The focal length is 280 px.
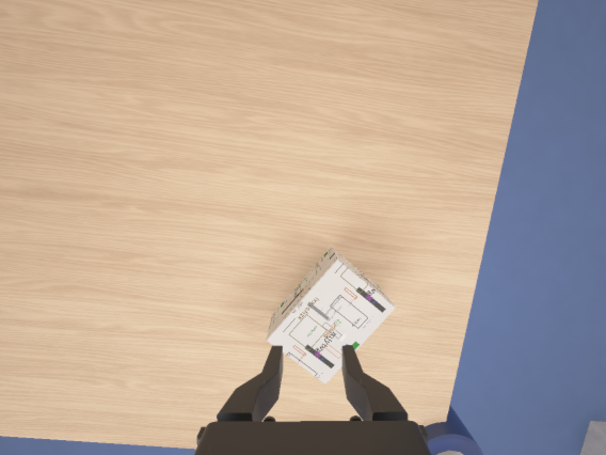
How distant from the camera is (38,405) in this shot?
318mm

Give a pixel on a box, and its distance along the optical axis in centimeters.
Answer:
[328, 315], 25.0 centimeters

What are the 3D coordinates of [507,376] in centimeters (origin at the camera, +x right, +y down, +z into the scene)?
(101.4, 73.8, 132.8)

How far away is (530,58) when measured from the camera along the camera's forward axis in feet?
3.715

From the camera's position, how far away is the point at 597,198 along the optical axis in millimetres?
1211

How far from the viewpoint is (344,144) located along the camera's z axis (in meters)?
0.281

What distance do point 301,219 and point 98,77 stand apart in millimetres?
233

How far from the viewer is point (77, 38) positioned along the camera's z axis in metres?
0.268

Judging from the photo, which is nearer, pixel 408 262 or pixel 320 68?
pixel 320 68

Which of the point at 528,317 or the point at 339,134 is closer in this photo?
the point at 339,134

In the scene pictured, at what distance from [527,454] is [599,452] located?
1.034 ft

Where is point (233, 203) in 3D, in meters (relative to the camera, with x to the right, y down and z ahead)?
(-0.071, -0.024, 0.289)

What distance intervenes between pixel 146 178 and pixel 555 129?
5.167 feet

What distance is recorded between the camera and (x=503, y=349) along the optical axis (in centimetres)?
130.9

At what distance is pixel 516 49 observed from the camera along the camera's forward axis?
0.269 metres

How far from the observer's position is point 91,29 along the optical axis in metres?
0.267

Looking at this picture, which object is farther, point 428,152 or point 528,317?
point 528,317

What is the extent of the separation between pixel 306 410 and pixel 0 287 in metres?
0.352
